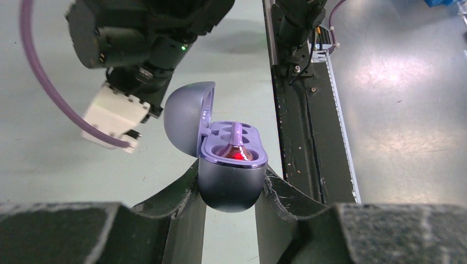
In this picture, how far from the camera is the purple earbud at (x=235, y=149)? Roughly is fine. 0.09 m
